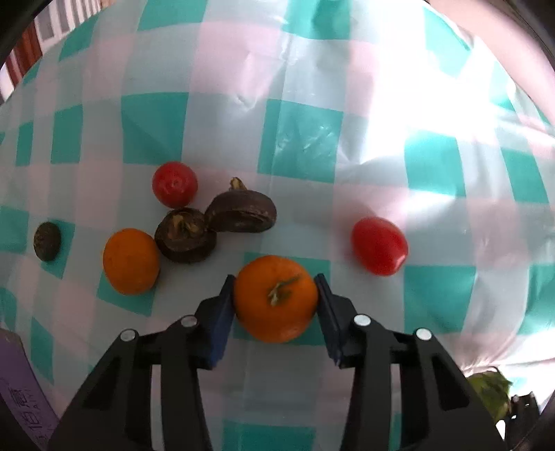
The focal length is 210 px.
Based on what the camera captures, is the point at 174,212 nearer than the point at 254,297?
No

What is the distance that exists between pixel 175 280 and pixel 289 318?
7.7cm

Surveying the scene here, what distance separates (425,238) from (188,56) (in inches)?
7.98

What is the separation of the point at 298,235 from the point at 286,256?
0.016 metres

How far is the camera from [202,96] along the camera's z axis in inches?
4.51

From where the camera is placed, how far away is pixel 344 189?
14.1 centimetres

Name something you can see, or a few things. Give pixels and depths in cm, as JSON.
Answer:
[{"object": "teal-checked tablecloth", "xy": [305, 146], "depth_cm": 13.4}]

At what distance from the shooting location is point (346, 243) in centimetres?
13.3

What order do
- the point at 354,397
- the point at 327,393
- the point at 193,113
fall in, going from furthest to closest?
the point at 193,113 → the point at 327,393 → the point at 354,397

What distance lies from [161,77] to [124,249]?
0.378 feet

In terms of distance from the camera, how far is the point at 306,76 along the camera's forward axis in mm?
112

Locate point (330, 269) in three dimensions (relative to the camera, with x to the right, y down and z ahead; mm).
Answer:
(34, 25, 128)

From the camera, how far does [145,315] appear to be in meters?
0.110

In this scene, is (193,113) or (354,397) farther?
(193,113)

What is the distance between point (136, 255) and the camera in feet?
0.324

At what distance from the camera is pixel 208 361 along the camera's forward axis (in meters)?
0.061

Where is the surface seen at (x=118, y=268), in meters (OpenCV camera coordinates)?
(-0.088, 0.022, 0.094)

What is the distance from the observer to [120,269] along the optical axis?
9.4 centimetres
